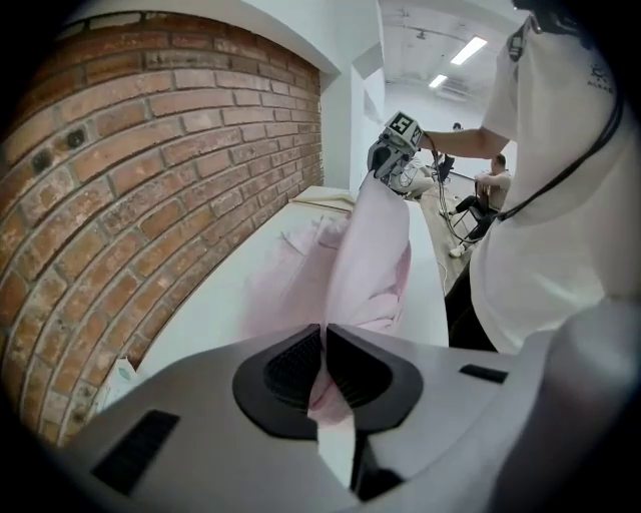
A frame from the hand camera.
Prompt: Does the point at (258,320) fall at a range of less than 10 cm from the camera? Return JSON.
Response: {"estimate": false}

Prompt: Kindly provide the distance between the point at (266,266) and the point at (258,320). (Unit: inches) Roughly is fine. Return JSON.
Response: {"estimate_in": 6}

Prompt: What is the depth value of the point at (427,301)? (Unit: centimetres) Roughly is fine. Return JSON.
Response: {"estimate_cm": 29}

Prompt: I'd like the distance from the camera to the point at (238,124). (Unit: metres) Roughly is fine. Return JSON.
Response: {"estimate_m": 0.34}

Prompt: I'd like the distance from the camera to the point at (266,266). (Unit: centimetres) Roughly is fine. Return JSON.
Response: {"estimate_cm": 38}

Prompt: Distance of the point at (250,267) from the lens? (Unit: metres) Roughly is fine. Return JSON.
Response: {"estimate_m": 0.38}

